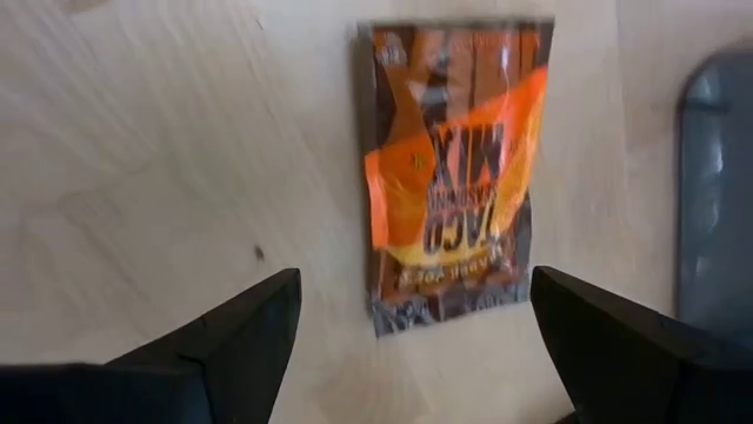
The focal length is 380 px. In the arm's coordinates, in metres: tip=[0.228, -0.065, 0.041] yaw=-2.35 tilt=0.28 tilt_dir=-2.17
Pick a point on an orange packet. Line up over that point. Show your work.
Orange packet: at (453, 177)
Where the gripper would land: (372, 226)
Offset right in the image: about 0.030 m
Offset up in the image: about 0.020 m
Image right, in the arm's axes = (cos(yaw), sin(yaw)) = (cos(-2.35), sin(-2.35)) = (-0.703, -0.711)
Image up, in the arm's axes = (-sin(yaw), cos(yaw)) = (0.711, -0.703)
Move = offset right * image right + offset up * image up = 0.030 * (-0.703, -0.711) + 0.020 * (0.711, -0.703) = (-0.007, -0.035) m
Target = tip + move = (0.228, -0.065) + (-0.007, -0.035) = (0.221, -0.100) m
Distance to move = sqrt((-0.007)^2 + (-0.035)^2) = 0.036 m
Lined up before moving (within 0.02 m)? 0.036 >= 0.02, so no
